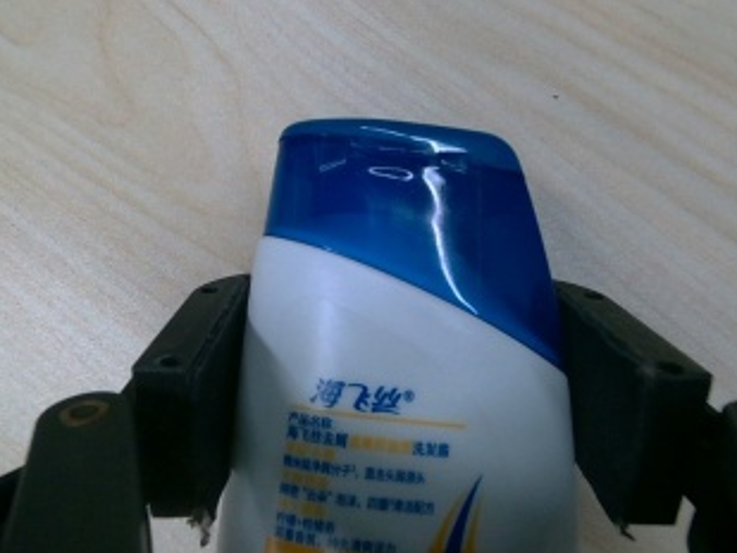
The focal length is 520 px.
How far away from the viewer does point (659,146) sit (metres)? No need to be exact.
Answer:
0.12 m
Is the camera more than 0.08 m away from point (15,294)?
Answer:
yep
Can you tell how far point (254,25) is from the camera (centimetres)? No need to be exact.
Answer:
12 cm
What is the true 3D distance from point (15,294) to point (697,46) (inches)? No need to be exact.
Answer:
6 in
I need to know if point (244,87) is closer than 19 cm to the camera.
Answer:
yep
